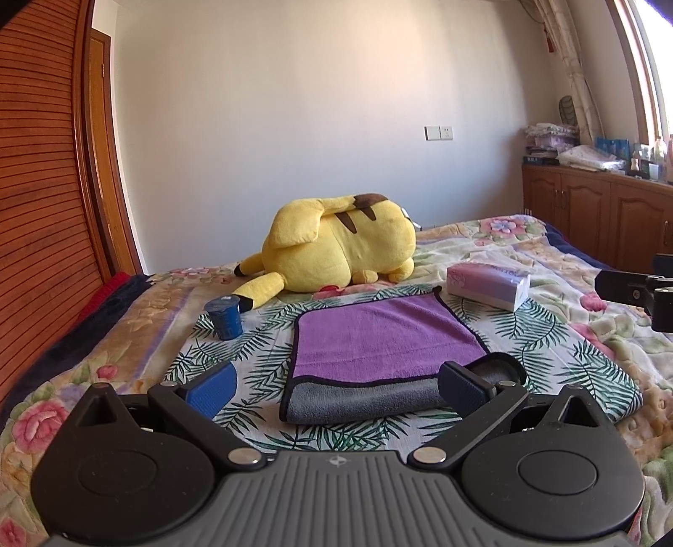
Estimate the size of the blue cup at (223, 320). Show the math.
True size ~ 8.2 cm
Endpoints: (221, 296), (225, 340)
Apparent size = sqrt((225 - 221)**2 + (340 - 296)**2) = 44 px
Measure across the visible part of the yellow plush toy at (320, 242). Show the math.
True size ~ 21.7 cm
Endpoints: (312, 198), (328, 285)
Apparent size = sqrt((328 - 312)**2 + (285 - 198)**2) = 88 px
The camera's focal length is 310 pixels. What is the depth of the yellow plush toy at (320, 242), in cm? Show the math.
Distance = focal length * true size / apparent size = 310 * 21.7 / 88 = 76.4 cm
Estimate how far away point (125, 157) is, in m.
1.471
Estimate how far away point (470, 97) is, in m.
1.496
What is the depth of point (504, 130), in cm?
157.2
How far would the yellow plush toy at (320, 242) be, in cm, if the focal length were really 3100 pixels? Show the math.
Distance = focal length * true size / apparent size = 3100 * 21.7 / 88 = 764.4 cm
